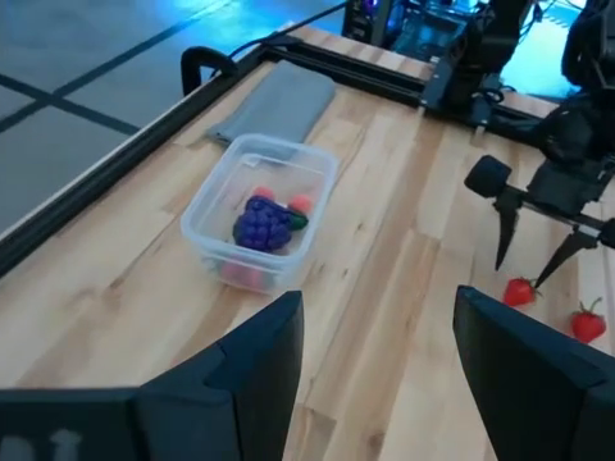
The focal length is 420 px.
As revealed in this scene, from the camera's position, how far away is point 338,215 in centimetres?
53.5

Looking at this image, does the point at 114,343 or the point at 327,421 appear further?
the point at 114,343

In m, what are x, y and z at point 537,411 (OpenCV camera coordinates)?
(0.038, 0.030, 0.065)

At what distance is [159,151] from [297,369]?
54.8cm

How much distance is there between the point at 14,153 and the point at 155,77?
2.761ft

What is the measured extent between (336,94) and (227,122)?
22.3cm

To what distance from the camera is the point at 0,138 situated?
1902 mm

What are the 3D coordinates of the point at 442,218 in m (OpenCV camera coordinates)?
(0.183, -0.017, 0.551)

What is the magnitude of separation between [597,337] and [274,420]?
484 millimetres

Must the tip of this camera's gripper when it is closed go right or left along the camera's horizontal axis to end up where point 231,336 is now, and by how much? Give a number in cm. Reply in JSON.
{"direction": "left", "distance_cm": 3.2}

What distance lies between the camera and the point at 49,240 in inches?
18.51

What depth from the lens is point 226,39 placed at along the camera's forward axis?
2.790 metres

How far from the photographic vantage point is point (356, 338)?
0.421 metres

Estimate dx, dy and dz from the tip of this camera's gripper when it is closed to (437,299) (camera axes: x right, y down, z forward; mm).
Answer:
(129, 58, 352)

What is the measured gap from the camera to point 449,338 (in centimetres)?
42.9

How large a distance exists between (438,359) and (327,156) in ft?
0.823

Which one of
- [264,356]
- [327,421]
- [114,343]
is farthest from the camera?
[114,343]

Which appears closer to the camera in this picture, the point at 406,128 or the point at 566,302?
the point at 566,302

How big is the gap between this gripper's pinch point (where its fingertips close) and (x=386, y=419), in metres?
0.305

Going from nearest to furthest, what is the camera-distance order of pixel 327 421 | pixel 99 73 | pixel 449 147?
pixel 327 421
pixel 449 147
pixel 99 73

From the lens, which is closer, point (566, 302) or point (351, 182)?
point (566, 302)

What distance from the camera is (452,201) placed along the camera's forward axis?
575mm

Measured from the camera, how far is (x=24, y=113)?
2.042 meters

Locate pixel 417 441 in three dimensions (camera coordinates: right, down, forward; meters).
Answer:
(0.097, 0.187, 0.357)

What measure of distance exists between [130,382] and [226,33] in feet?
9.460

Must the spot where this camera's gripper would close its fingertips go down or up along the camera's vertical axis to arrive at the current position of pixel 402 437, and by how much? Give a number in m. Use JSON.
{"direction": "down", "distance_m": 0.163}

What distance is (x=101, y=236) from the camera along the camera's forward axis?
1.577 feet
